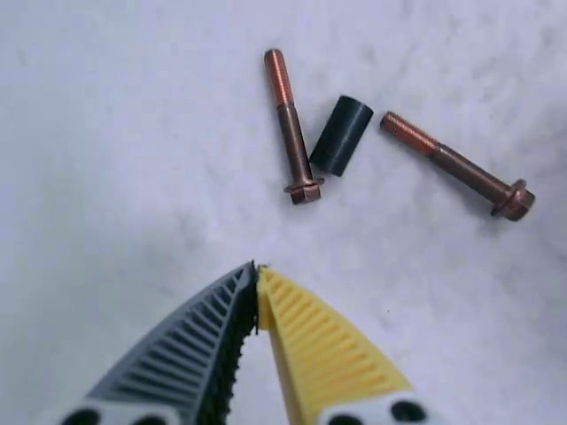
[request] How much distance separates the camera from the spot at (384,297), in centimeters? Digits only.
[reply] 19.1
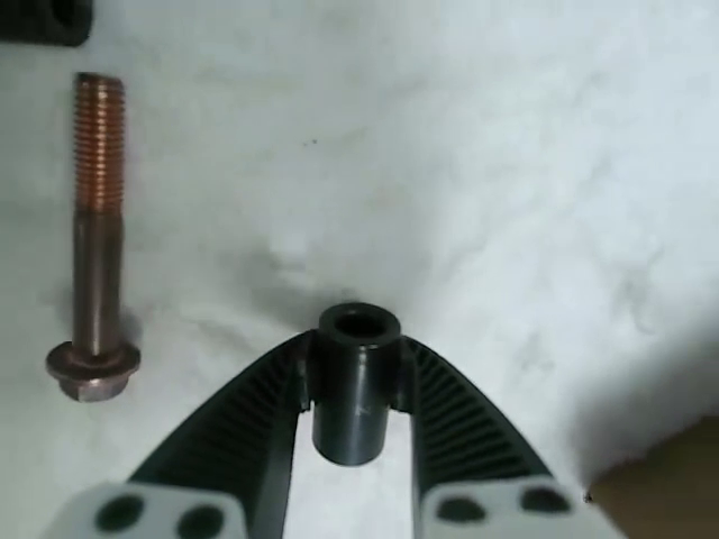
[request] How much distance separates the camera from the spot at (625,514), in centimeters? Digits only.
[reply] 14.3
